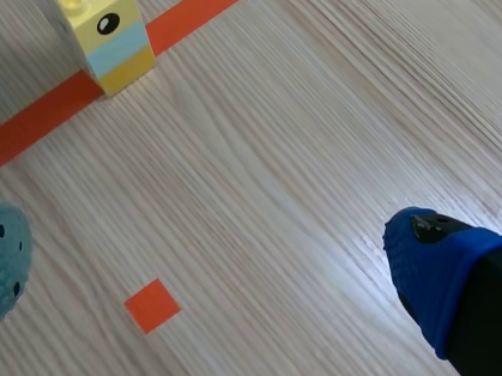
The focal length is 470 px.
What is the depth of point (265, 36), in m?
0.260
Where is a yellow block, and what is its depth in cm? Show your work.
Location: (139, 64)
Edges: (102, 88), (153, 55)
Size in the image = √((153 − 102)² + (88 − 55)²) = 61 px
Actual size ≈ 3.2 cm
Distance from the camera = focal length × actual size ÷ size in the image = 470 × 3.2 ÷ 61 = 24.7 cm
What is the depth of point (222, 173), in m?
0.240
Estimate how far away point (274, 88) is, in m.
0.252
